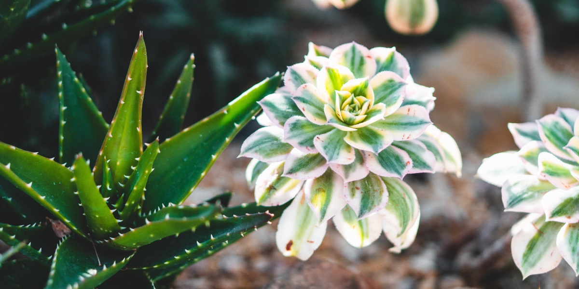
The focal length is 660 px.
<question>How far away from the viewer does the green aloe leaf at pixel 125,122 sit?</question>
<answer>roughly 39.0 centimeters</answer>
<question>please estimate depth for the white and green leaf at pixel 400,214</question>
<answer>roughly 39.4 centimeters</answer>
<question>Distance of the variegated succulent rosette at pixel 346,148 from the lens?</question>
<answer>roughly 38.0 centimeters</answer>
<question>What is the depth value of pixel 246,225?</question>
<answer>roughly 37.6 centimeters</answer>
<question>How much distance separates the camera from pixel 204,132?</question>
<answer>roughly 41.3 centimeters</answer>
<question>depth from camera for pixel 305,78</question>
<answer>roughly 40.2 centimeters</answer>
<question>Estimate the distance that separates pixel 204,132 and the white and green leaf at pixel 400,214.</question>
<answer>roughly 13.1 centimeters</answer>
